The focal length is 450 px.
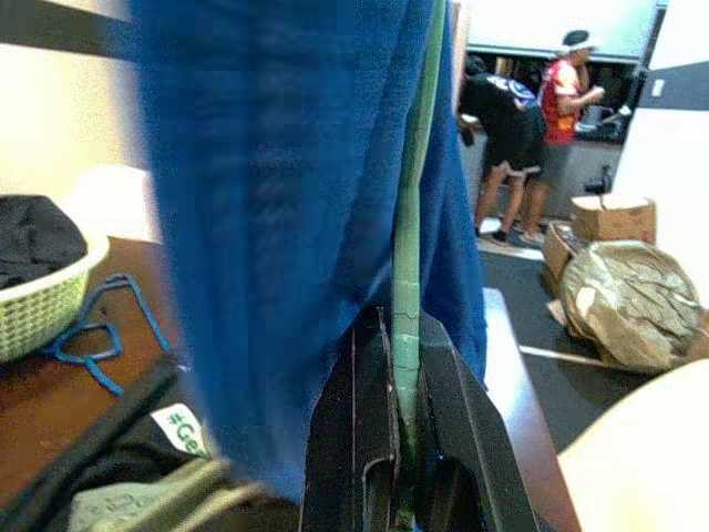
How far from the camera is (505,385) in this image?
487 mm

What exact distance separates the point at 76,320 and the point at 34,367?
0.322 feet

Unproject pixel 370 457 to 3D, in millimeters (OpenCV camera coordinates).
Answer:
(2, 28, 64)

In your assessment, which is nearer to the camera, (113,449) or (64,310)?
(113,449)

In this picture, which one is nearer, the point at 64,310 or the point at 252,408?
the point at 252,408

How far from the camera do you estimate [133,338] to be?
1.721 ft

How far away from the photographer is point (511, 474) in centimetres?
6.5

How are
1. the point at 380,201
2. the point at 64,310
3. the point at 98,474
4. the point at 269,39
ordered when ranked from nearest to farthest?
1. the point at 269,39
2. the point at 380,201
3. the point at 98,474
4. the point at 64,310

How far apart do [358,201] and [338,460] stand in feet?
0.15

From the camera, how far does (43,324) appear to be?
48.4 centimetres

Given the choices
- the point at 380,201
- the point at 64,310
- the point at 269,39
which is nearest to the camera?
the point at 269,39

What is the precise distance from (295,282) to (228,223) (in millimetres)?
18

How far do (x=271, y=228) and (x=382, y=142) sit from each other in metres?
0.03

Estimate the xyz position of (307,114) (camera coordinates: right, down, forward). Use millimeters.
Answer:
(-7, -23, 72)

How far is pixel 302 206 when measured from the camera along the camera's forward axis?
0.08 metres

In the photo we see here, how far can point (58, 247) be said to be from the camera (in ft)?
1.82

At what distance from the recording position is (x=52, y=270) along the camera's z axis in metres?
0.53

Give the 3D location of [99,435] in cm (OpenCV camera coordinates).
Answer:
(-19.6, 13.5, 34.7)

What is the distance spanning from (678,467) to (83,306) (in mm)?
710

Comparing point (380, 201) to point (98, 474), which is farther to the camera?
point (98, 474)

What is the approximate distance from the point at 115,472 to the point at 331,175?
1.107 ft

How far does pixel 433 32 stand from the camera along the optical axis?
0.264 ft

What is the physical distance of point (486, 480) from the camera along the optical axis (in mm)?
63
